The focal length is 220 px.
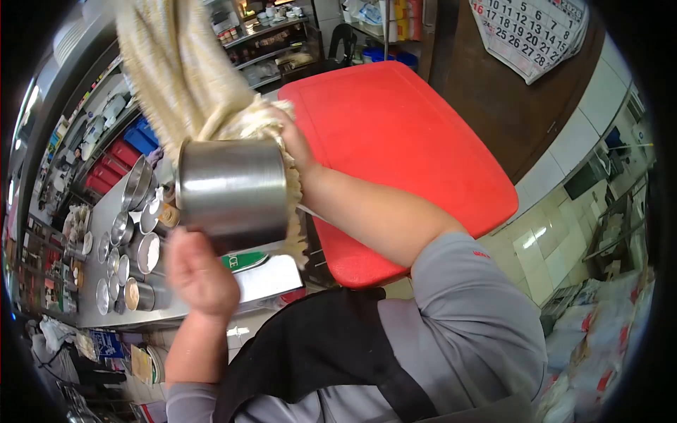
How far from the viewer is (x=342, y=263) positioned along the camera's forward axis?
37.3 centimetres

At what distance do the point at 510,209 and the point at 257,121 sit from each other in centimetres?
50.6

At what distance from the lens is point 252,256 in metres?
0.568

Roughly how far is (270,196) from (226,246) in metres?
0.063

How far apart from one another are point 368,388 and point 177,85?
0.413 meters

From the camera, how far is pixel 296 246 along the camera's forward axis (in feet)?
1.003

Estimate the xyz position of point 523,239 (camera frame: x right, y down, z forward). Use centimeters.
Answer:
(155.9, 18.2, 122.7)

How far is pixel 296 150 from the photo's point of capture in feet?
0.733

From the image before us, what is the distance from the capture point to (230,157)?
0.172m

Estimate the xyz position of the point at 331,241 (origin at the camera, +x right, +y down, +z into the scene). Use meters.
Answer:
(0.001, 0.045, 0.391)

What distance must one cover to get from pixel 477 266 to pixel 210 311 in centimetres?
28.8

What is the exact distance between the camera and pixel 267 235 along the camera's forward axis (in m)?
0.202

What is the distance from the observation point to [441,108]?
49.1cm

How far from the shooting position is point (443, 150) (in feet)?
1.401

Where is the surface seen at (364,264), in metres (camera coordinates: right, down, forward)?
(0.059, 0.083, 0.366)

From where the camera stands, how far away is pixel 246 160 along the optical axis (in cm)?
17.6
